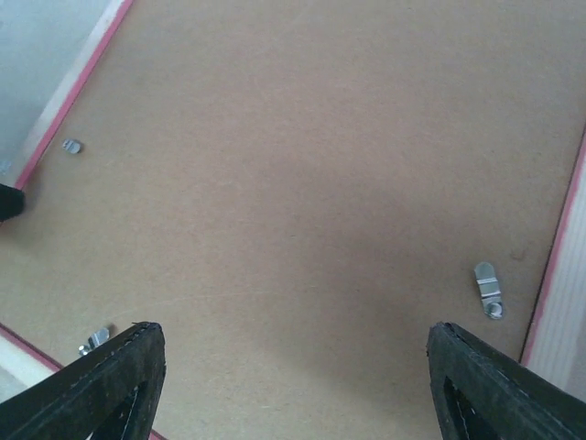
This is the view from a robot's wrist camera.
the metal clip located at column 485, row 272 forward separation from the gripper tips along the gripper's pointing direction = 6.4cm
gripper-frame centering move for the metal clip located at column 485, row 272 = 8.6cm right and 2.1cm down
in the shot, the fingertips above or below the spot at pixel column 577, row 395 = above
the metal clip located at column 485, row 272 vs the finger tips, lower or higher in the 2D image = higher
